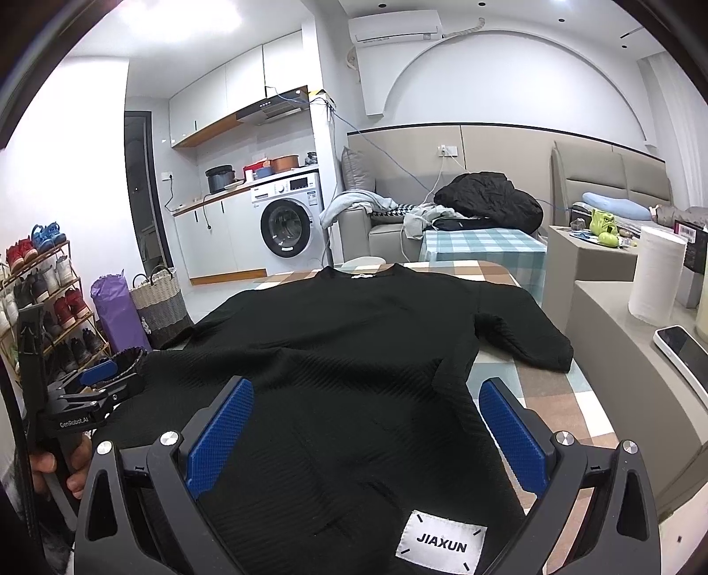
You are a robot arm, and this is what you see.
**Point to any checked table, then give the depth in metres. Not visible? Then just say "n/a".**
500,270, 0.61 m

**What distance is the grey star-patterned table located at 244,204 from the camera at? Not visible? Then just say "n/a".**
n/a

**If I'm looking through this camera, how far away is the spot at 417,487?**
0.17 m

